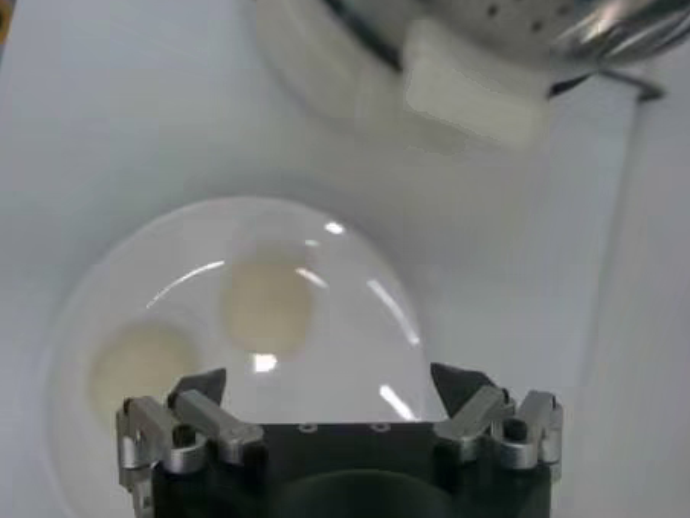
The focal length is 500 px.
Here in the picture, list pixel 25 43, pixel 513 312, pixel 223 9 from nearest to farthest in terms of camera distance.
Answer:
1. pixel 25 43
2. pixel 223 9
3. pixel 513 312

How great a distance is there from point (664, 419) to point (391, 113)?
1.236ft

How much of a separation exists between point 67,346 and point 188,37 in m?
0.259

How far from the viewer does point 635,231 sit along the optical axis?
1.762ft

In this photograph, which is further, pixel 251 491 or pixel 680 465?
pixel 680 465

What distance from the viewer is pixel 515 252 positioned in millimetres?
511

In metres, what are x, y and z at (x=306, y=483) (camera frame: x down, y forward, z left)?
(0.060, 0.134, 0.011)

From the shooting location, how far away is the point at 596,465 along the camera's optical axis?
1.675 ft

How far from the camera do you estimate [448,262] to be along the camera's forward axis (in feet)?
1.592

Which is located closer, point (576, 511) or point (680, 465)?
point (680, 465)

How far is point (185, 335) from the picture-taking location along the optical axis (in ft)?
1.303

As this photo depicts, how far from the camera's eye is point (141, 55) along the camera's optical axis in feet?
1.265

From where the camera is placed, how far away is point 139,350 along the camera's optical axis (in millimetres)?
384

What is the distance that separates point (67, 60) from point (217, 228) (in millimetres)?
170

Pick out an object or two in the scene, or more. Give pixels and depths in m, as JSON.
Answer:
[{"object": "plate", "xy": [351, 263], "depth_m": 0.433}]

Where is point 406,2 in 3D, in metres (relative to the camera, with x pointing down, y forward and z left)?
(-0.125, 0.248, -0.030)

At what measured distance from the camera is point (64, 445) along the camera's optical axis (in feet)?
1.183

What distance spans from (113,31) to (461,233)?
0.347 m
